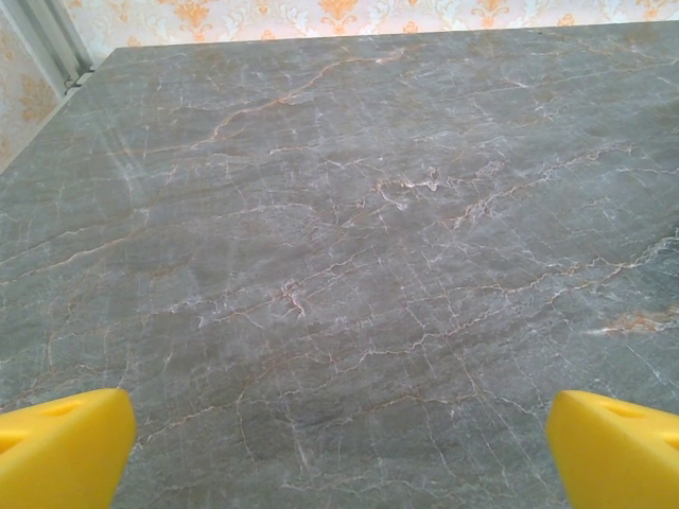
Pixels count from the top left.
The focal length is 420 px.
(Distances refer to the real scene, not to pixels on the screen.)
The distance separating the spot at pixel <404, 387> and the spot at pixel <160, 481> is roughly 100 mm.
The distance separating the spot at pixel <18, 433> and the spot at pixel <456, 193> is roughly 224 mm.
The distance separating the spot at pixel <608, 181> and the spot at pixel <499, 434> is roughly 168 mm.
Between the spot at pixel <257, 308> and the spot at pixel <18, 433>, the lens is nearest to the spot at pixel <18, 433>.
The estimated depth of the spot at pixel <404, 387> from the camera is 171 mm.
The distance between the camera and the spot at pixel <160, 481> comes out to 155 mm.
